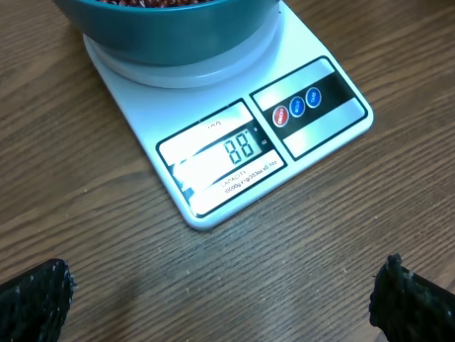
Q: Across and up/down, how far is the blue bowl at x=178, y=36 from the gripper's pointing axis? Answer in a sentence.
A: In gripper coordinates, pointing the fingers straight at the blue bowl at x=178, y=36 calls for a shift of 1.0 inches to the left and 2.3 inches up.
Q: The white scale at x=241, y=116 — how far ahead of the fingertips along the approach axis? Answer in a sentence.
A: The forward offset of the white scale at x=241, y=116 from the gripper's fingertips along the tool axis is 5.4 inches.
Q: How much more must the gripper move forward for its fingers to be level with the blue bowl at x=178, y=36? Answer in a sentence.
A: Projected onto the approach axis, the distance from the fingertips to the blue bowl at x=178, y=36 comes to 4.0 inches.
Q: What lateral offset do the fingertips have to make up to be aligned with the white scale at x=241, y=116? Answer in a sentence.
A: Laterally, the white scale at x=241, y=116 lies away from the gripper tips by 0.4 inches to the right.
